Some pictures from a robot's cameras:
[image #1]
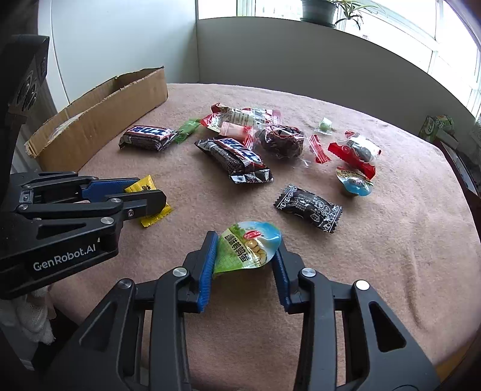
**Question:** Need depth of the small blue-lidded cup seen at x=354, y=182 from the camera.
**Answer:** about 14.3 cm

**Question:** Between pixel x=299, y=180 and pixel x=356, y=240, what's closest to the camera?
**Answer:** pixel x=356, y=240

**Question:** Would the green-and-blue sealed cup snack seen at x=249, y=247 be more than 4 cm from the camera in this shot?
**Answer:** yes

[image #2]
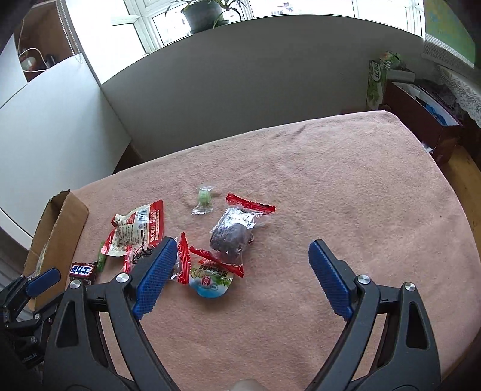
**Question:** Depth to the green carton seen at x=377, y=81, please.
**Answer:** about 50.0 cm

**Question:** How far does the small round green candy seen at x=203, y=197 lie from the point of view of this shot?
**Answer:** about 21.5 cm

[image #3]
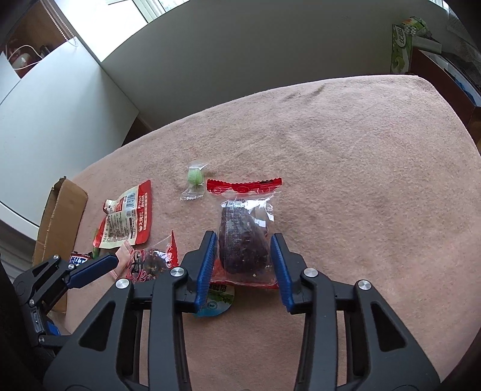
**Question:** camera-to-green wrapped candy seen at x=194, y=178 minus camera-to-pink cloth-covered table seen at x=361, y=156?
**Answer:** about 3.9 cm

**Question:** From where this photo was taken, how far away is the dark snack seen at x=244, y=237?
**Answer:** about 10.3 cm

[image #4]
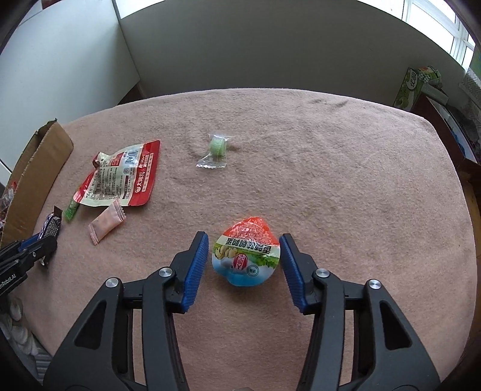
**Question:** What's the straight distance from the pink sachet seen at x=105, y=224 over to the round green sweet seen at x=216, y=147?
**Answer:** about 12.6 cm

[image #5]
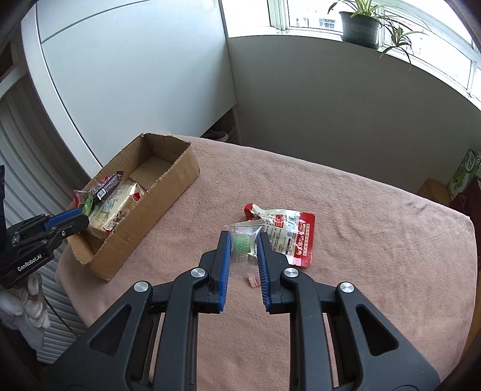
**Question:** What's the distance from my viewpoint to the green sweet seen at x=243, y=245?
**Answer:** about 11.7 cm

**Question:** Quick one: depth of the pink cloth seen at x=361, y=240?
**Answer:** about 20.8 cm

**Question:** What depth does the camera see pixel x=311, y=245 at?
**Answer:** about 21.9 cm

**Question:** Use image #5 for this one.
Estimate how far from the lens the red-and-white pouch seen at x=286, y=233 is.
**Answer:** about 22.6 cm

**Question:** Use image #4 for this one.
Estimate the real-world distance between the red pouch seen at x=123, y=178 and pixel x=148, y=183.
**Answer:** about 3.1 cm

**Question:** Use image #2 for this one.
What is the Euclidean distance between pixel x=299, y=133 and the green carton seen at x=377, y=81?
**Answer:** about 63.3 cm

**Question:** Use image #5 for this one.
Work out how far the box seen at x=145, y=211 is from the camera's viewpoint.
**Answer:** about 23.8 cm

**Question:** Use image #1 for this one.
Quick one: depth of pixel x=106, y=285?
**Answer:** about 9.5 cm

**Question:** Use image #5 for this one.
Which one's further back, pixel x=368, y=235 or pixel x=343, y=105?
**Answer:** pixel x=343, y=105

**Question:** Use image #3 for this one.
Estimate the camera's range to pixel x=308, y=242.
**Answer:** about 11.8 cm

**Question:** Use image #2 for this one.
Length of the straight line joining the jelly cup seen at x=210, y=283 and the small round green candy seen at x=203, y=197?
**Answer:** about 10.2 cm

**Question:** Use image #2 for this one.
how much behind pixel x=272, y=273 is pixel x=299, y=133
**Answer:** about 10.7 cm

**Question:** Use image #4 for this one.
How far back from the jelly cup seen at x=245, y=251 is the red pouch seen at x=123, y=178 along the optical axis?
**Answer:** about 5.3 cm

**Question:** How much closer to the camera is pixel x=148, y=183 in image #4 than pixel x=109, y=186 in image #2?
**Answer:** 15.5 cm

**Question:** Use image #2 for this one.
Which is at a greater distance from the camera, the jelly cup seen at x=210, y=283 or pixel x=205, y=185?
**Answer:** pixel x=205, y=185

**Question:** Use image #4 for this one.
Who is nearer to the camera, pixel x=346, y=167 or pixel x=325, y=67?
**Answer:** pixel x=346, y=167

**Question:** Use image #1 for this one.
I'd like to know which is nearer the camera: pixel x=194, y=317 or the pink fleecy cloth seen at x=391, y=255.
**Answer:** pixel x=194, y=317

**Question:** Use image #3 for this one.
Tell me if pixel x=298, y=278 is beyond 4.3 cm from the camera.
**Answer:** yes

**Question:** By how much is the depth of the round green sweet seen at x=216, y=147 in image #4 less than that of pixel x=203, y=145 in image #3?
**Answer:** 4.2 cm

